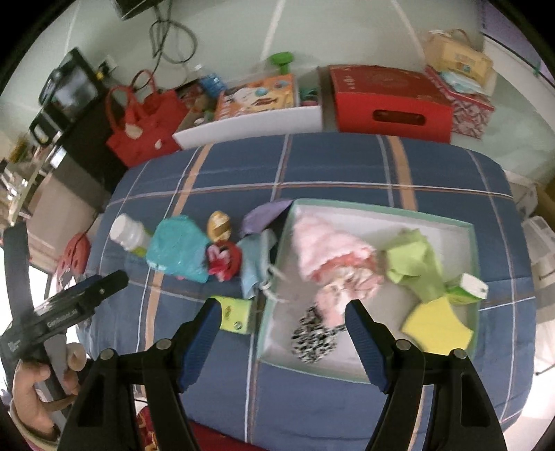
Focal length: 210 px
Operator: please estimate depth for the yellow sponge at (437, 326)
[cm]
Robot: 19.7 cm
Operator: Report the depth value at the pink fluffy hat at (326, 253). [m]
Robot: 0.225 m
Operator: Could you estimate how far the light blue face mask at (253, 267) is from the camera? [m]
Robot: 0.288 m
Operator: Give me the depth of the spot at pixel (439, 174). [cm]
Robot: 30.8 cm
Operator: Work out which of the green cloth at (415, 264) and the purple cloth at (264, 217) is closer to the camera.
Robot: the green cloth
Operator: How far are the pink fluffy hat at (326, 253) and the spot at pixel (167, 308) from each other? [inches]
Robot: 11.3 in
